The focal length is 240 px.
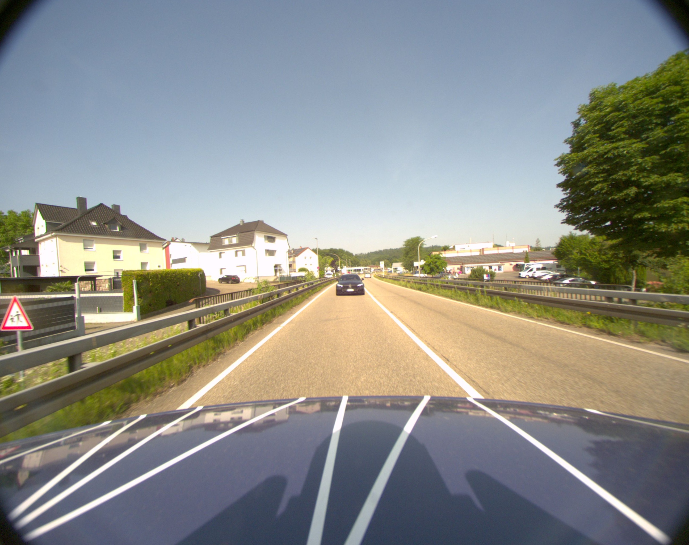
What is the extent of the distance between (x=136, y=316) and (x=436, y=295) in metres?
20.5

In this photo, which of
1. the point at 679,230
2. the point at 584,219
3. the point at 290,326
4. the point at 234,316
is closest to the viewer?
the point at 234,316

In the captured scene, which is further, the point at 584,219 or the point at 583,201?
the point at 584,219

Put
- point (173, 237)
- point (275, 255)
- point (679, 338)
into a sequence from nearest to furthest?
point (679, 338) → point (275, 255) → point (173, 237)

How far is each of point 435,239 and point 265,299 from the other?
21.0m

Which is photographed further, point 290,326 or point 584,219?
point 584,219

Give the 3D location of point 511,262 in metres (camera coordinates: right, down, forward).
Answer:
(52.80, -4.01, 77.04)

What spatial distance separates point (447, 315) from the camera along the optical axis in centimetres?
984

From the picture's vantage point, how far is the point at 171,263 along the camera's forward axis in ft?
229

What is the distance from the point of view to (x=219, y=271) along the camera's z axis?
163 ft

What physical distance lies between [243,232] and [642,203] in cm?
4945

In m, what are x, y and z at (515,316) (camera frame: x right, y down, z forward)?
(5.86, 1.41, 8.38)

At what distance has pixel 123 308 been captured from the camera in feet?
56.1

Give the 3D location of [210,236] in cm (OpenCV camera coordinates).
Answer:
(-2826, -803, 5071)

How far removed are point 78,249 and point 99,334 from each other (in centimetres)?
2374

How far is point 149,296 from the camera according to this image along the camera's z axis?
18.1 meters

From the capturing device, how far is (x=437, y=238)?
24.9 m

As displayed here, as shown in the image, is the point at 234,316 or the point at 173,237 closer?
the point at 234,316

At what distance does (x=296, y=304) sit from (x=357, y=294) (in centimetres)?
787

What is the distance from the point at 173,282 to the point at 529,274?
58903 millimetres

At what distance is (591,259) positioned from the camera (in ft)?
102

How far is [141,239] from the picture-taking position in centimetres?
3412

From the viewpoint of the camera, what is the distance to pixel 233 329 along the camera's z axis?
18.7 feet
